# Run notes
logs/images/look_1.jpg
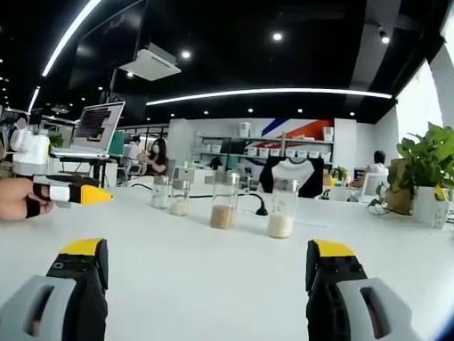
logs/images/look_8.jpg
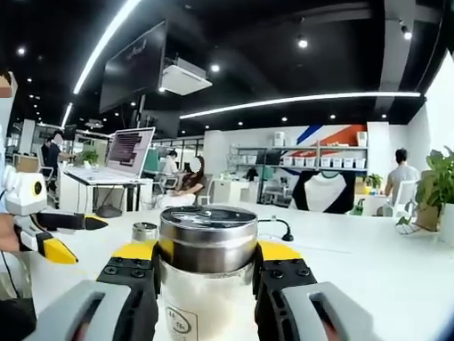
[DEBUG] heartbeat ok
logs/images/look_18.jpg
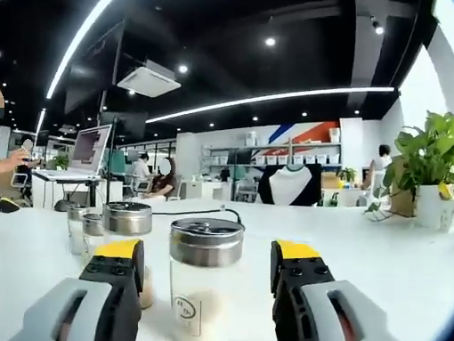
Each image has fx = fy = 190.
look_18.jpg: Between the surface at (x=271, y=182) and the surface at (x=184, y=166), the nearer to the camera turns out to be the surface at (x=271, y=182).
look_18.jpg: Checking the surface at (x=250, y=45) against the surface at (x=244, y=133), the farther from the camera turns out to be the surface at (x=244, y=133).
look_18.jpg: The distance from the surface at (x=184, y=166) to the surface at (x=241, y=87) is 296 cm.
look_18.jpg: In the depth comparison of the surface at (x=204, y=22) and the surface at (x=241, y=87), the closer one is the surface at (x=204, y=22).
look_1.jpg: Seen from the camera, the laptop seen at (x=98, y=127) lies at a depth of 67 cm.
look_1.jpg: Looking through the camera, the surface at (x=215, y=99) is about 507 cm away.
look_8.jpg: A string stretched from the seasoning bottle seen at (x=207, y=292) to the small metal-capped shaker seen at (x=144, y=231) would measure 22 cm.
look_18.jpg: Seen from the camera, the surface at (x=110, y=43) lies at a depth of 57 cm.
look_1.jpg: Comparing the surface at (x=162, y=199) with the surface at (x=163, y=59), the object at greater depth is the surface at (x=163, y=59).
